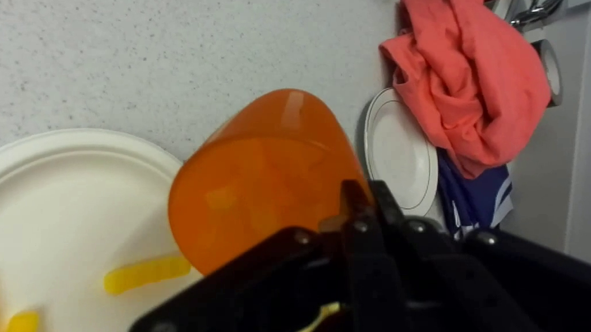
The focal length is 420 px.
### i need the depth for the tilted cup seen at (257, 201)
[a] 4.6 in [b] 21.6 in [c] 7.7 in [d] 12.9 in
c

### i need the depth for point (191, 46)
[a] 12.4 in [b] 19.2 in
a

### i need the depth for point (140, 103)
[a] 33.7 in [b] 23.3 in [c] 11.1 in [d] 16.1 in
c

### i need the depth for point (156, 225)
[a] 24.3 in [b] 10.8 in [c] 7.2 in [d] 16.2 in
b

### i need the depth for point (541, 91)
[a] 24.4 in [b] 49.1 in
a

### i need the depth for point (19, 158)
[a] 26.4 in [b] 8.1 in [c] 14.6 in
b

